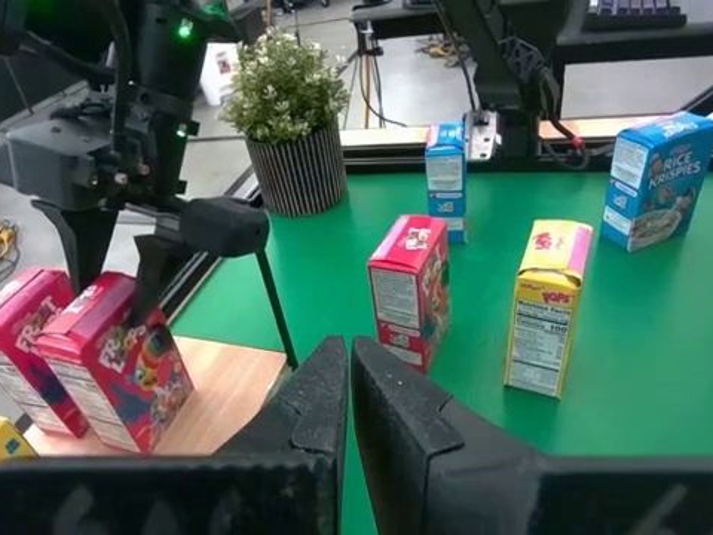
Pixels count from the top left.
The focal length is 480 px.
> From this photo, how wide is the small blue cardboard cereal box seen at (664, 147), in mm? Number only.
86
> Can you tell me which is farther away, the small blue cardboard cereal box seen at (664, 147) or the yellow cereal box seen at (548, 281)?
small blue cardboard cereal box
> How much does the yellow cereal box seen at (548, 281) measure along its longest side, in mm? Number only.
137
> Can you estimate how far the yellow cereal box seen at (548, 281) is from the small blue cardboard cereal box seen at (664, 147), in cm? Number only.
23.2
